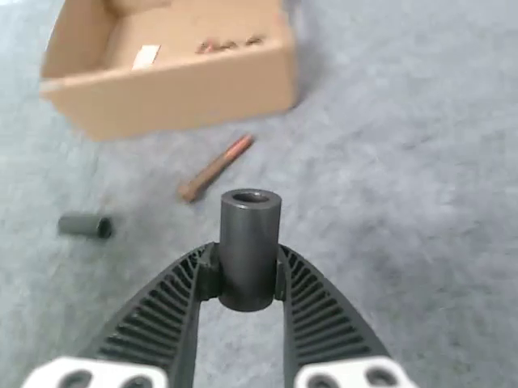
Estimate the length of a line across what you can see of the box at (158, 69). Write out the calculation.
True size: about 20.0 cm
Edge pixels: (41, 69), (295, 69)
Size in the image = 295 - 41 = 254 px
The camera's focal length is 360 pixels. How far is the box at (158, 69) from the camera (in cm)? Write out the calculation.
Depth = focal length * true size / size in the image = 360 * 20.0 / 254 = 28.3 cm
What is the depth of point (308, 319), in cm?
9.3
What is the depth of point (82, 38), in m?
0.346
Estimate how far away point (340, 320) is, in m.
0.093
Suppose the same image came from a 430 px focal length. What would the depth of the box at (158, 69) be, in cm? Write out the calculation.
Depth = focal length * true size / size in the image = 430 * 20.0 / 254 = 33.9 cm
